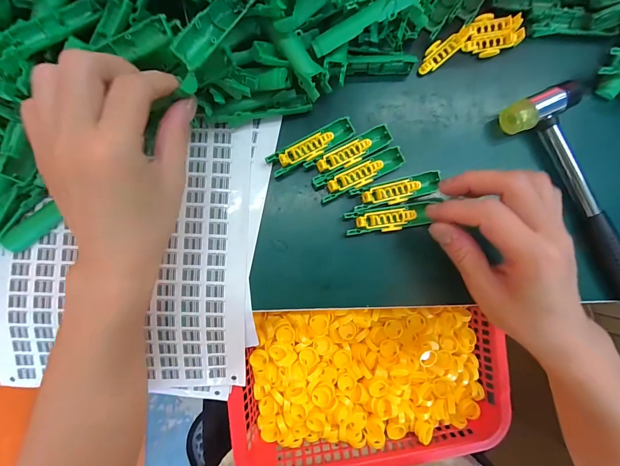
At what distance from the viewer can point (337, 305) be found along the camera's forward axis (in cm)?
26.5

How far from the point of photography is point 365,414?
331 mm

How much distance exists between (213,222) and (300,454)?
10.05 inches

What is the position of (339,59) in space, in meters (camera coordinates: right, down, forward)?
(0.023, -0.136, 0.247)

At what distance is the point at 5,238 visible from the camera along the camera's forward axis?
0.252 meters

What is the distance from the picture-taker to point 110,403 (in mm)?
207

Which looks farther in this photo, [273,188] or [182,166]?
[273,188]

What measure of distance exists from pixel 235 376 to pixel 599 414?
0.271 meters

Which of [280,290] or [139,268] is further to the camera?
[280,290]

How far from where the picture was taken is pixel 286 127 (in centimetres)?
27.5

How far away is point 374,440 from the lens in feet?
1.067

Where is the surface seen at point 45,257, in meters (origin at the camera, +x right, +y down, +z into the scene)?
(-0.221, 0.021, 0.262)

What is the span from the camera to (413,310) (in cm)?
33.7

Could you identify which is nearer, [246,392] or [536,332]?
[536,332]

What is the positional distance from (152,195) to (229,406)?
0.218 meters

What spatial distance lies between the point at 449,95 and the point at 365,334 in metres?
0.249

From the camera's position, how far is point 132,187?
173mm

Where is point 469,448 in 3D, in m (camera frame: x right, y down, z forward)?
(0.167, 0.225, 0.328)

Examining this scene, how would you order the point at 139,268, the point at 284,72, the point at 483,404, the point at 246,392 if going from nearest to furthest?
the point at 139,268 → the point at 284,72 → the point at 246,392 → the point at 483,404

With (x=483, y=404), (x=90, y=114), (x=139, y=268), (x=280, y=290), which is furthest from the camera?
(x=483, y=404)

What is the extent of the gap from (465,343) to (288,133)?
29.4 centimetres

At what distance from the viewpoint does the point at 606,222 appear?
256mm

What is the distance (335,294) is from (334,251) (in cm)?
3.6
